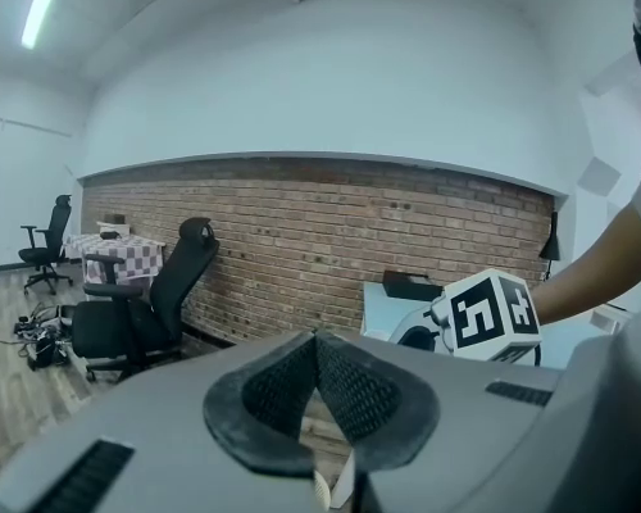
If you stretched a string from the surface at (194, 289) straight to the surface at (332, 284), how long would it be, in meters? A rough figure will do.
Approximately 1.08 meters.

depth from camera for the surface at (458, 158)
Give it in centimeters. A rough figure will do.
The camera is 78 centimeters from the surface at (458, 158).

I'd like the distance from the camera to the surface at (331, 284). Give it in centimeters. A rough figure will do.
Roughly 113 centimeters.

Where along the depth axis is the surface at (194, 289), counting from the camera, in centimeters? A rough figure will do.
Approximately 135 centimeters.

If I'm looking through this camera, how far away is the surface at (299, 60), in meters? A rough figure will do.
The depth is 0.83 meters.

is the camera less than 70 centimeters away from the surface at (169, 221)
no

